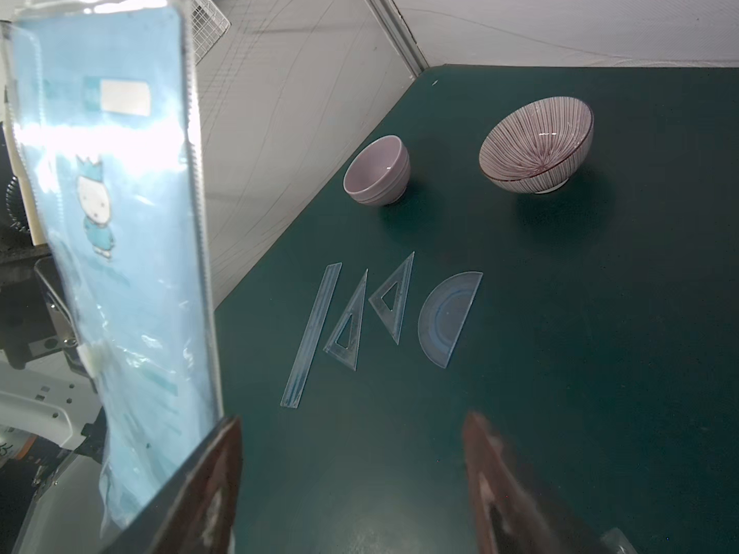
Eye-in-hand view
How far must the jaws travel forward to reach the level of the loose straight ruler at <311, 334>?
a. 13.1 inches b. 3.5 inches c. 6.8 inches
a. 13.1 inches
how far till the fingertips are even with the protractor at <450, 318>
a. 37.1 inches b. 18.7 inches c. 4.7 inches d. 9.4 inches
d. 9.4 inches
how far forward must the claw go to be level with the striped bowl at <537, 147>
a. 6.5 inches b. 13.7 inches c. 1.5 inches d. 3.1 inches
b. 13.7 inches
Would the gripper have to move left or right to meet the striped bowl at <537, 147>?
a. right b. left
a. right
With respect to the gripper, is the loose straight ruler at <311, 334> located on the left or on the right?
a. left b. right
a. left
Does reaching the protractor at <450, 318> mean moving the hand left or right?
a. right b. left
a. right
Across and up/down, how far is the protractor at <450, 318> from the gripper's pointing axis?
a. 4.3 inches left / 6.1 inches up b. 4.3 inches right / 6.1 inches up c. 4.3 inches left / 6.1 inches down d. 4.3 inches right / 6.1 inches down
d. 4.3 inches right / 6.1 inches down
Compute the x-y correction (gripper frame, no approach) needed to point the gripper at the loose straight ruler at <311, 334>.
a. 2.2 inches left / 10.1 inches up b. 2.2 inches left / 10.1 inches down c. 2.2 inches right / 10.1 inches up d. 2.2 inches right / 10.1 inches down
b. 2.2 inches left / 10.1 inches down
